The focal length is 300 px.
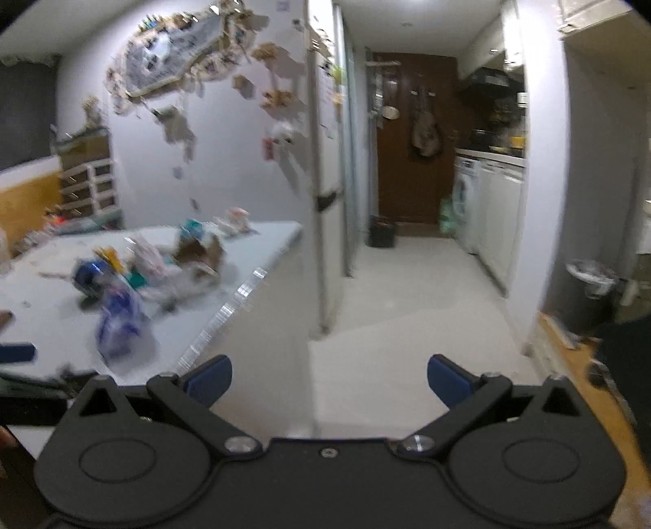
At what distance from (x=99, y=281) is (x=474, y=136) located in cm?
306.1

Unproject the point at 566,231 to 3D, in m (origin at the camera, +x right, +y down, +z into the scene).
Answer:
(1.006, -0.224, 1.012)

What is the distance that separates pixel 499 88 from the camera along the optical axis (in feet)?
6.589

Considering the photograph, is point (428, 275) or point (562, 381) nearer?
point (562, 381)

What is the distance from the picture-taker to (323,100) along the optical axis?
115.9 cm

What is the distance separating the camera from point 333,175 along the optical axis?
1478 mm

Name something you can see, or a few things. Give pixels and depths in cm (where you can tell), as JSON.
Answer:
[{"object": "fridge", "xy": [330, 183]}, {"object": "blurred blue bag", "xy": [118, 320], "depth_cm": 27.4}]

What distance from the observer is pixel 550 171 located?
1048mm

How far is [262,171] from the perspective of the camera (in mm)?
1224

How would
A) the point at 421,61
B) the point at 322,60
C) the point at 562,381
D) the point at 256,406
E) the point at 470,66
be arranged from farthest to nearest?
the point at 421,61, the point at 470,66, the point at 322,60, the point at 256,406, the point at 562,381

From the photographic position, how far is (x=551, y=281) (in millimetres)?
1122

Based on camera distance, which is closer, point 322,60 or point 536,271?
point 322,60

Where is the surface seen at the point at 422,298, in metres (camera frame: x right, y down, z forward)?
(0.577, 0.102, 1.895)

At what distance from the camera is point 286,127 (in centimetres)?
106.9

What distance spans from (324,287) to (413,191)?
7.157 ft

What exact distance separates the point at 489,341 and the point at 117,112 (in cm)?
239.8

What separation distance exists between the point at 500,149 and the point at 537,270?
5.083ft

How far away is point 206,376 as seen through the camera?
0.339ft
